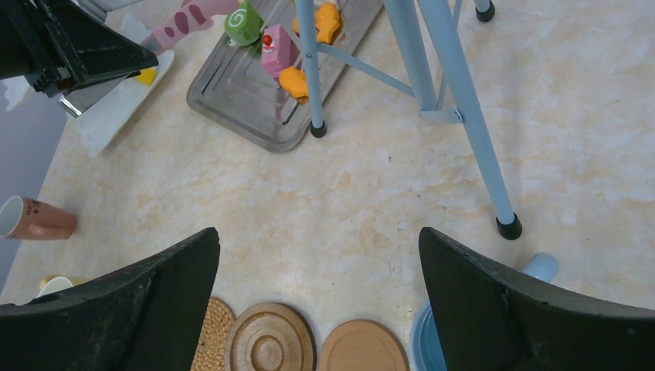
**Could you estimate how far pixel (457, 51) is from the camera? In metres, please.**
Its depth is about 0.180 metres.

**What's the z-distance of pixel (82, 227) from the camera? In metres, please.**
Pixel (82, 227) sits about 0.586 metres away.

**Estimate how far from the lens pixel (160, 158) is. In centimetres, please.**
Pixel (160, 158) sits about 55.3 centimetres away.

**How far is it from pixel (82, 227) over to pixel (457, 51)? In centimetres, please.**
Around 66.6 centimetres, point to point.

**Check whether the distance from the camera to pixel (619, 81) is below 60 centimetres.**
yes

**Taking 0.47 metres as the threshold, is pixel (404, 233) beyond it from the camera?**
no

